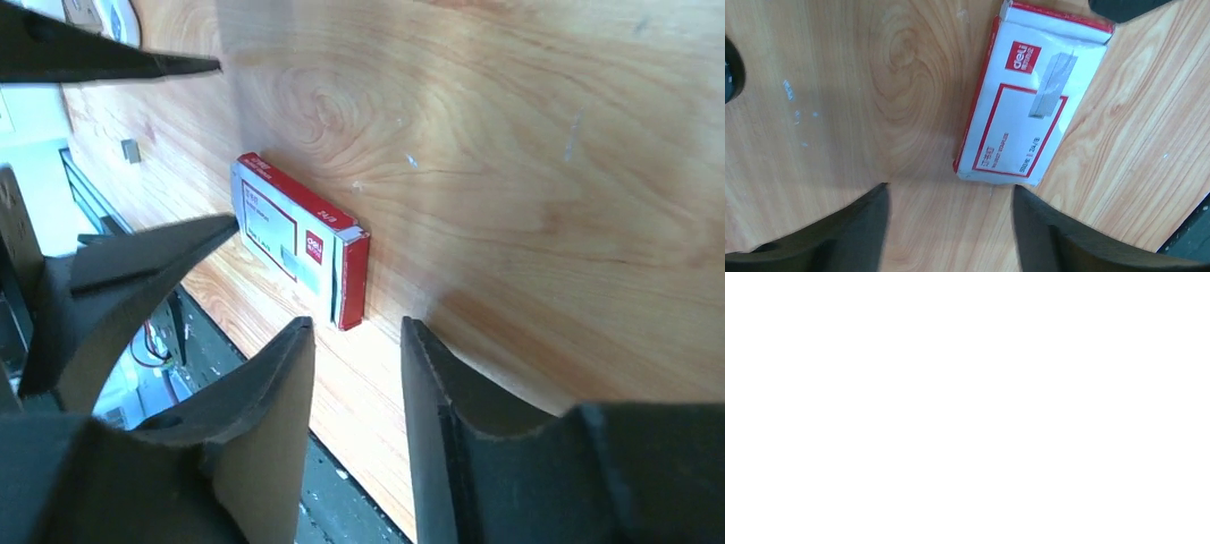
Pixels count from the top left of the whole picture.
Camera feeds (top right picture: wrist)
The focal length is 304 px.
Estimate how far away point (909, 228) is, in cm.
17.5
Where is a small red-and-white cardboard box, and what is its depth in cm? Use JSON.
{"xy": [1032, 119], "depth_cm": 11.9}
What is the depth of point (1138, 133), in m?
0.14
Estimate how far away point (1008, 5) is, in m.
0.09
